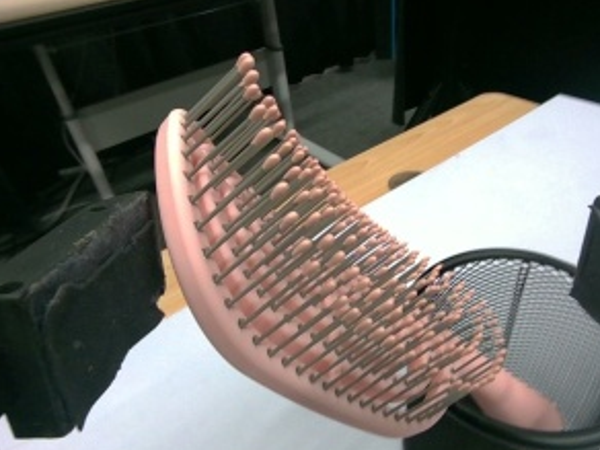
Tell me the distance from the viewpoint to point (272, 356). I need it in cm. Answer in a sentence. The estimated depth of point (272, 356) from the camera is 8.9cm.
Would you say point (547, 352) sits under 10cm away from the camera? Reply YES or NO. NO
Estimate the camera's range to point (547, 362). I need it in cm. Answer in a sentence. From the lens, point (547, 362) is about 20.3cm away.
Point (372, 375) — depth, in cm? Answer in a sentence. Point (372, 375) lies at roughly 10.9cm from the camera.
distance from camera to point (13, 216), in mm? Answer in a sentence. In camera coordinates, point (13, 216) has a depth of 1465mm.
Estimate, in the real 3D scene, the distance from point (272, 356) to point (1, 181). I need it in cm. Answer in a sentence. The direct distance between point (272, 356) and point (1, 181) works out to 156.9cm.
